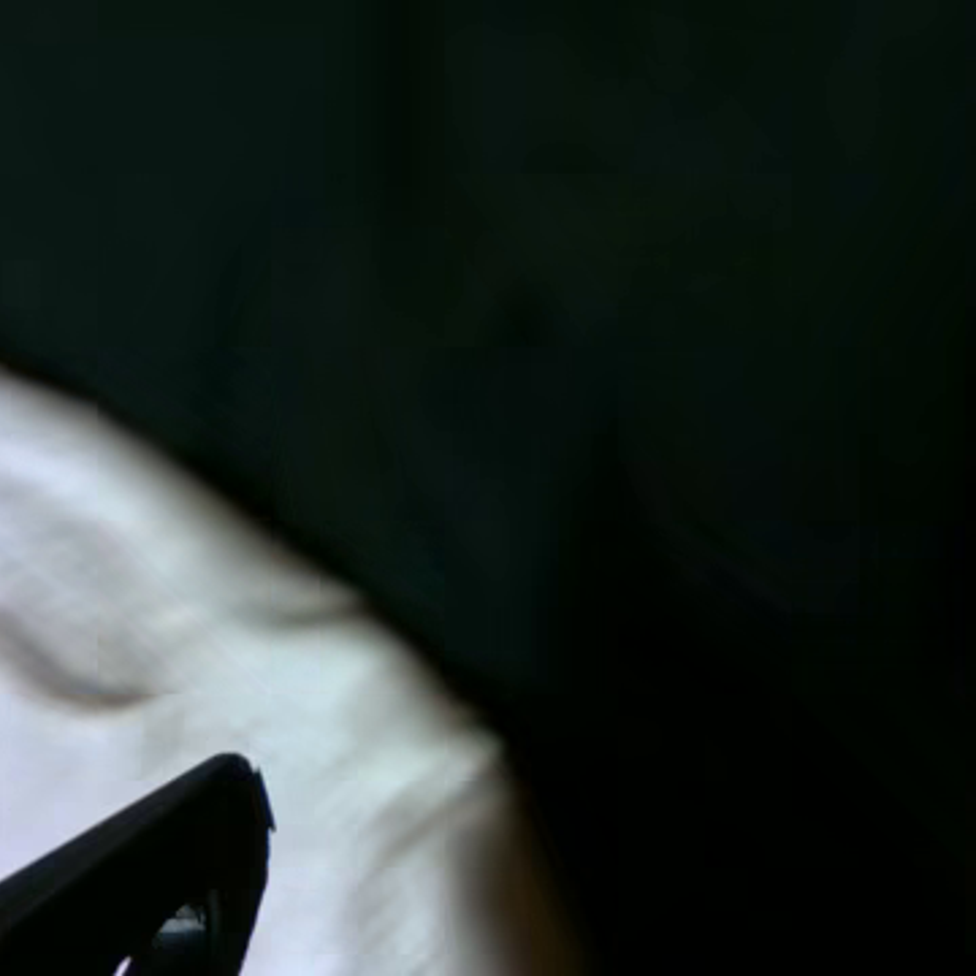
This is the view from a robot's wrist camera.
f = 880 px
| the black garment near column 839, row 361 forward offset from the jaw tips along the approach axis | 7.0 cm. |
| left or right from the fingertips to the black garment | Right. |
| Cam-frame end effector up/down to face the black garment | Up. |
